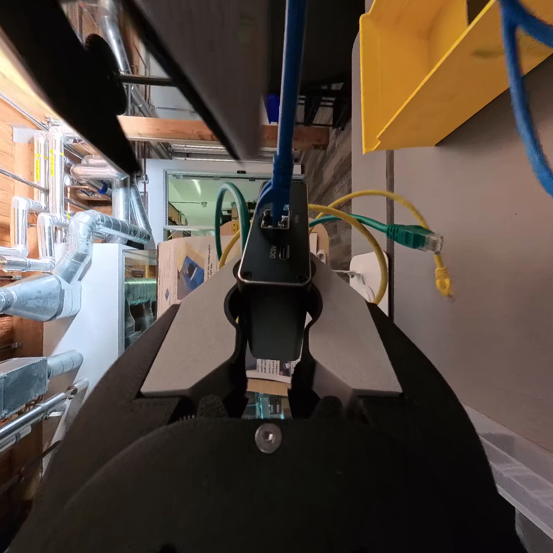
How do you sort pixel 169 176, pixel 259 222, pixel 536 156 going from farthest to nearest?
pixel 169 176
pixel 536 156
pixel 259 222

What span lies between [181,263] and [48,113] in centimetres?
307.7

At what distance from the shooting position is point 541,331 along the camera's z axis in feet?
0.697

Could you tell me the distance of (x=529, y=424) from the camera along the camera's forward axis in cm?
22.1

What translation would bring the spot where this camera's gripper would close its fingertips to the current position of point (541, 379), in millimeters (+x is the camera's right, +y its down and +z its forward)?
(243, 108, 59)

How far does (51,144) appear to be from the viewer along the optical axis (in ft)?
7.407

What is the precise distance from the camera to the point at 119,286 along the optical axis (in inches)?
101.30

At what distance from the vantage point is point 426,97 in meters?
0.238

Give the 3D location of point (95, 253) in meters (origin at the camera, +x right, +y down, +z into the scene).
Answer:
(-1.960, -0.251, 2.516)

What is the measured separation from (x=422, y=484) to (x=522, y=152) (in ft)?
1.065

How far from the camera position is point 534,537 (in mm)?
214

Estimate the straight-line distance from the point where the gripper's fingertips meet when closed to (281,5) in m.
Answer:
1.059

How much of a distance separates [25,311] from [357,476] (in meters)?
2.889

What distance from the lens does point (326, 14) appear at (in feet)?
2.468

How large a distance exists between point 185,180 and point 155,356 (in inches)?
184.71

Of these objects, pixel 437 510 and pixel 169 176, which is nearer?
pixel 437 510

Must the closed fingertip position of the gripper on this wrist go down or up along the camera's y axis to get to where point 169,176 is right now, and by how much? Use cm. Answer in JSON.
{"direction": "up", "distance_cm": 173.4}

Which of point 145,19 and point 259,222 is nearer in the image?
point 145,19

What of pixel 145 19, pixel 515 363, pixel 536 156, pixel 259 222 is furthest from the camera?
pixel 515 363

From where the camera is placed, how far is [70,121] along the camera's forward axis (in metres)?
0.062

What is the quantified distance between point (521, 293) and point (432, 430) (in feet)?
0.878

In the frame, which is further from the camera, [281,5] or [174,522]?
[281,5]

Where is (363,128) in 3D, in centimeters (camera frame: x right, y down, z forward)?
(12.5, -21.3, 33.4)

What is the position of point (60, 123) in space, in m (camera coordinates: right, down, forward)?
(-2.148, -1.517, 2.309)

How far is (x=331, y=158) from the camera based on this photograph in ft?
9.018

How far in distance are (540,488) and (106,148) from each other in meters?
0.312

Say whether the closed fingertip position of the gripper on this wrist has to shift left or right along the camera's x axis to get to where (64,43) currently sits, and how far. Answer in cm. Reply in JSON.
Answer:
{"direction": "left", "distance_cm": 5.2}
